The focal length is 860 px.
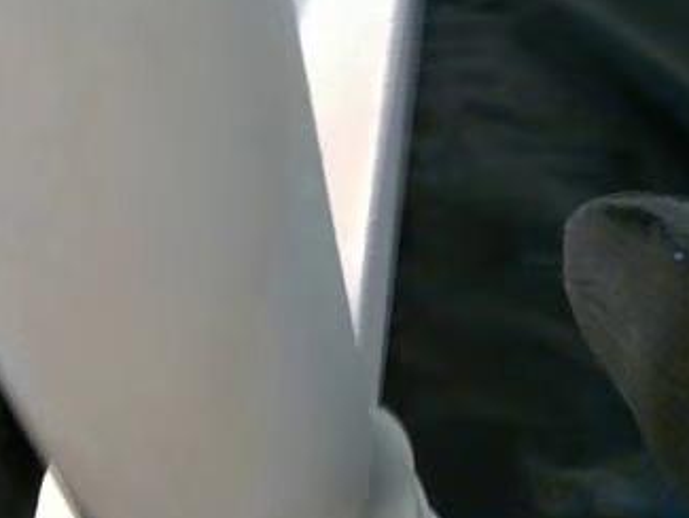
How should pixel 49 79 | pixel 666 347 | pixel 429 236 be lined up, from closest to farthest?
pixel 49 79, pixel 666 347, pixel 429 236

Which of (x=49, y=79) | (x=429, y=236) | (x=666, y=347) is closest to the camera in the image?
(x=49, y=79)

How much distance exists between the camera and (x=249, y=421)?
0.211 feet

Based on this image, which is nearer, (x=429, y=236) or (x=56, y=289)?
(x=56, y=289)

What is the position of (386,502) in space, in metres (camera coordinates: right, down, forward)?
(0.003, 0.021, 0.080)

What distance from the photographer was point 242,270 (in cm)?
5.9

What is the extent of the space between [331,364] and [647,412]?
0.039 metres

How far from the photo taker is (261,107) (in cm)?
5.7

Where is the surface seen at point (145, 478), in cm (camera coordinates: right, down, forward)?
(-1.6, 1.7, 6.7)

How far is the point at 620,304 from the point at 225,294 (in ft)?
0.163

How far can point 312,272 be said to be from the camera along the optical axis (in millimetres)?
65

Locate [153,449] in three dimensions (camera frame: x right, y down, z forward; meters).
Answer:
(-0.014, 0.014, 0.065)

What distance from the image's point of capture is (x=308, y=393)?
0.066 metres

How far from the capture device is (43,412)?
0.213ft

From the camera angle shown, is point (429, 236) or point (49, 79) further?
point (429, 236)

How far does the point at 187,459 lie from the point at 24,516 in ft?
0.068

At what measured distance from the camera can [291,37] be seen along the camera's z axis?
6.0 cm

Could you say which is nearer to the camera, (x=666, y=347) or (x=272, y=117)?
(x=272, y=117)

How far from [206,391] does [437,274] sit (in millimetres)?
172

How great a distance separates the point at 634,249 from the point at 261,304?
0.152ft

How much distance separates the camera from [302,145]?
0.203 feet

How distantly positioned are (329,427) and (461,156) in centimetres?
21.5

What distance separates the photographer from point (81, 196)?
2.07 inches
